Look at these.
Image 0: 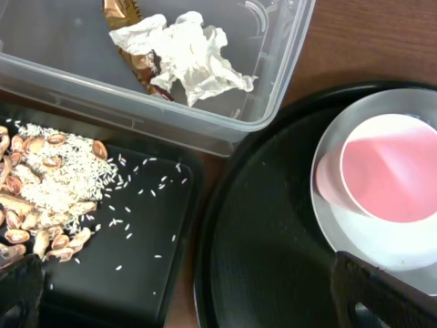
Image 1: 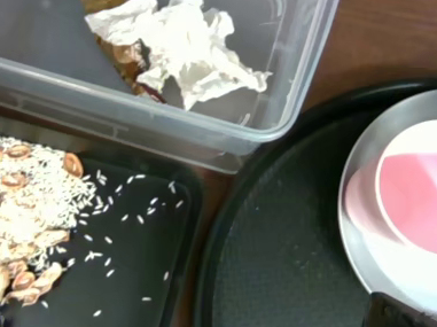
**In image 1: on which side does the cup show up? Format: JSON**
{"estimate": "right"}

